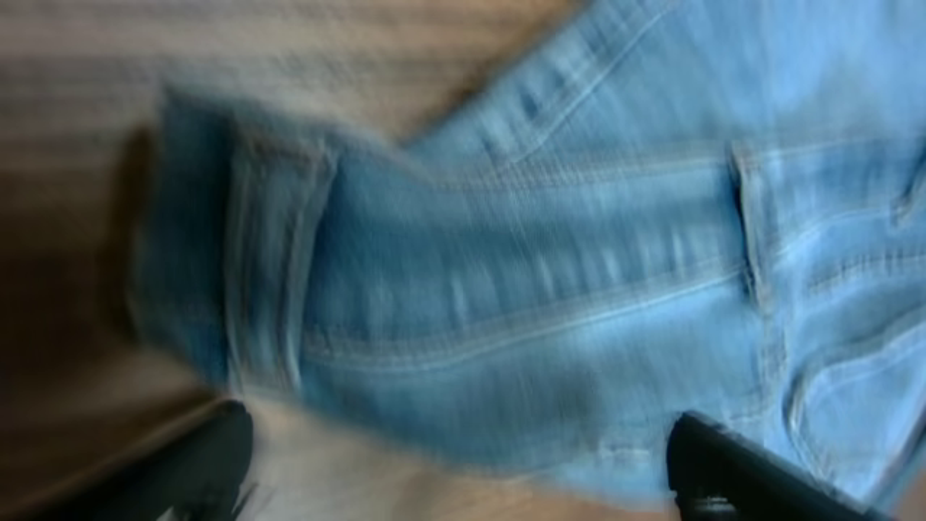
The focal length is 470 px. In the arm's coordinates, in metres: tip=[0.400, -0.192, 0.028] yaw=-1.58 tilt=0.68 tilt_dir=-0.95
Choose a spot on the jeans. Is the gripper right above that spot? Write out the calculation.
Jeans: at (622, 255)
Where the gripper would land: (399, 386)
Gap right in the picture ≈ 0.082 m
Gap up in the picture ≈ 0.031 m
Picture right, in the arm's axes = (cos(yaw), sin(yaw)) = (cos(-1.58), sin(-1.58)) = (-0.009, -1.000)
Picture up, in the arm's axes = (-sin(yaw), cos(yaw)) = (1.000, -0.009)
Move = gap right × picture right + gap up × picture up = 0.082 × (-0.009, -1.000) + 0.031 × (1.000, -0.009) = (0.030, -0.082) m
Goal = tip + move = (0.400, -0.192) + (0.030, -0.082) = (0.430, -0.274) m
Length of the move = √(0.030² + (-0.082)²) = 0.087 m
Lined up (within 0.02 m)? 0.087 ≥ 0.02, so no
